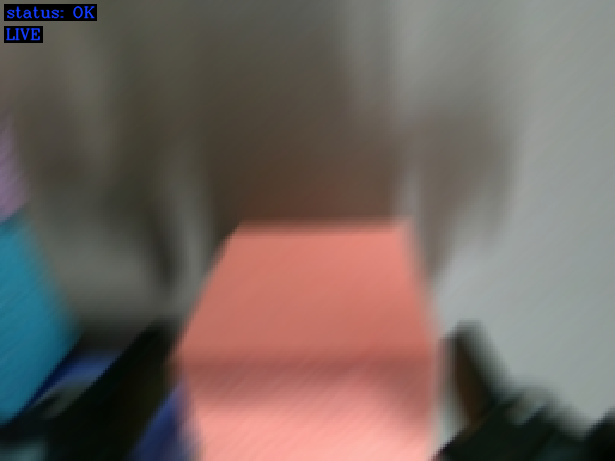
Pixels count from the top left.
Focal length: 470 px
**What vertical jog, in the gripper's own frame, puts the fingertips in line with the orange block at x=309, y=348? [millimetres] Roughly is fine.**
up: 30 millimeters

